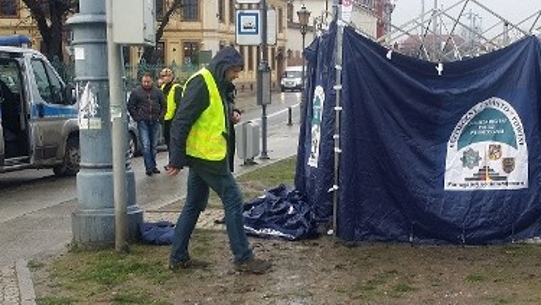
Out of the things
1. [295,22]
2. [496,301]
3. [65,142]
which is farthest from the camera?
[295,22]

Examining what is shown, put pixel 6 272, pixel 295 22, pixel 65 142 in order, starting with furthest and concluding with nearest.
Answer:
pixel 295 22
pixel 65 142
pixel 6 272

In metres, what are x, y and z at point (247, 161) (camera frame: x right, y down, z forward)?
(-0.44, 0.17, 15.82)

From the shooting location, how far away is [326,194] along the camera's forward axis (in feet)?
26.7

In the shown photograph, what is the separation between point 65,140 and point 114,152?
6.85 m

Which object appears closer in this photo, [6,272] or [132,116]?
[6,272]

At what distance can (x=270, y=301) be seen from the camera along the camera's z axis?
6.27m

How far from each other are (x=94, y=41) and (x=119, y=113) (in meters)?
0.78

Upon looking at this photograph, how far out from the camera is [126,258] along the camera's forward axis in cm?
767

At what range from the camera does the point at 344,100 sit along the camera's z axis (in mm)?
7791

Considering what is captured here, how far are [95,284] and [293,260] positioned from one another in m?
1.80

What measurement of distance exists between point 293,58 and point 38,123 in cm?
6335

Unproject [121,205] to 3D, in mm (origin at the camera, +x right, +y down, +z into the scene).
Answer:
(-1413, 509, 7819)

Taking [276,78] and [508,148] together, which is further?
[276,78]

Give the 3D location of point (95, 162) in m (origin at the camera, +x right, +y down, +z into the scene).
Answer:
(-1.71, 0.10, 8.08)

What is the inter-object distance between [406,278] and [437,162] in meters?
1.46

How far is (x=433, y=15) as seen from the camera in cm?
782

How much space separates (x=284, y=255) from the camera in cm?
775

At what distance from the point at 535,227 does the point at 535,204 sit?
0.79 ft

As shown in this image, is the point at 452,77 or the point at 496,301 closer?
the point at 496,301

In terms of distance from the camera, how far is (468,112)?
7764mm

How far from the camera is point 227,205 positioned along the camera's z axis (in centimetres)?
711

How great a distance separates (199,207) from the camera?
287 inches
